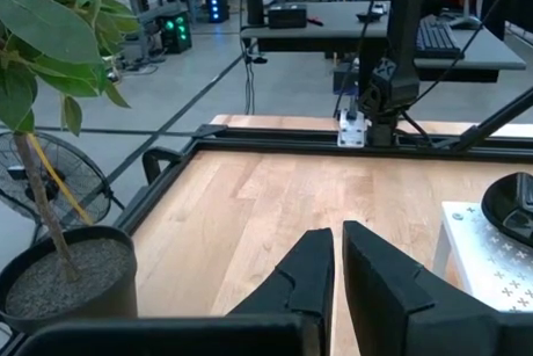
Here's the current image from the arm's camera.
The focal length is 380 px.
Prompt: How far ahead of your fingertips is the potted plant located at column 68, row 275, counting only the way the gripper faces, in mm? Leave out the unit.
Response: 205

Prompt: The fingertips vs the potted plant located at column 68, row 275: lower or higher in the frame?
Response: higher

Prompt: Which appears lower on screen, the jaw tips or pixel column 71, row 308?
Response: pixel column 71, row 308

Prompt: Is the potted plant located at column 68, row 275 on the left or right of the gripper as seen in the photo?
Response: left

